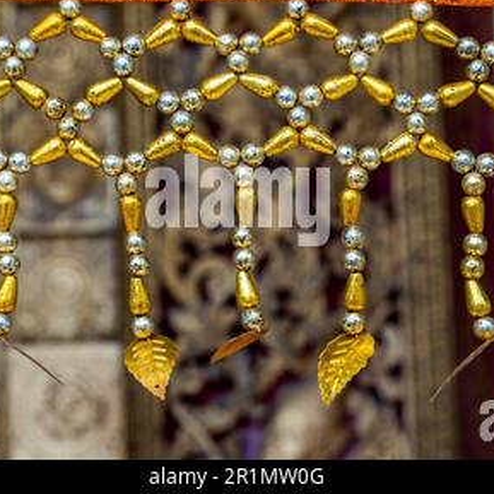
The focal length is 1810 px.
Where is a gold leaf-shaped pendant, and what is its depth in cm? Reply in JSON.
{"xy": [342, 363], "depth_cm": 72.8}
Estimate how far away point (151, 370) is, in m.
0.722
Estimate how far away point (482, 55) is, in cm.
74.5
